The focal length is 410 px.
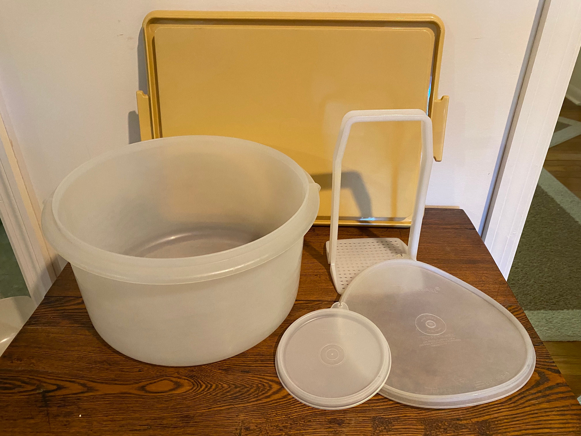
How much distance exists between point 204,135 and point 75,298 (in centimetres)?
29

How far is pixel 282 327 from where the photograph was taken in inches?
20.5

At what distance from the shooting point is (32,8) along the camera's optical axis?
597mm

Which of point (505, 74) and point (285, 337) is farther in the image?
point (505, 74)

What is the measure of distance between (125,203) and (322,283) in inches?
12.0

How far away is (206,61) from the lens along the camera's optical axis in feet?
1.95

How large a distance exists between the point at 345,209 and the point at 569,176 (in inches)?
57.8

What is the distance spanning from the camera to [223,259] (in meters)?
0.38

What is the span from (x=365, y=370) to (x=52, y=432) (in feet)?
1.06

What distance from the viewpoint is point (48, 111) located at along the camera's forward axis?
2.22 feet

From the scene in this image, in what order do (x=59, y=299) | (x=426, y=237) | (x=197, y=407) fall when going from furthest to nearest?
(x=426, y=237)
(x=59, y=299)
(x=197, y=407)

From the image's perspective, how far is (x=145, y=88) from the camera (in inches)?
25.7

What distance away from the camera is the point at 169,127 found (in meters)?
0.64

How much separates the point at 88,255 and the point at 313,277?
1.02ft

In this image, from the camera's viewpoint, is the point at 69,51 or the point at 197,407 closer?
the point at 197,407

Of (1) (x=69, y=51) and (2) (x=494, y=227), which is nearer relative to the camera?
(1) (x=69, y=51)

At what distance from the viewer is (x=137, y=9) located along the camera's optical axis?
23.5 inches

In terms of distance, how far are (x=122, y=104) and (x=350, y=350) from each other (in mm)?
512

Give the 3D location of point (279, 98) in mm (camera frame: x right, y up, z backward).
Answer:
(-16, 177, -616)

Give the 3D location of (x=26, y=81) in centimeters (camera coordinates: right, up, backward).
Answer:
(-42, 22, -65)

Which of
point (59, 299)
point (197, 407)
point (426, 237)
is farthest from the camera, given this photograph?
point (426, 237)

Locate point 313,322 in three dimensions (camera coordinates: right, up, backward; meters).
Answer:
(0.03, -0.13, -0.51)

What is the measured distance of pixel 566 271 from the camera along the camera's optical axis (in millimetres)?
1265
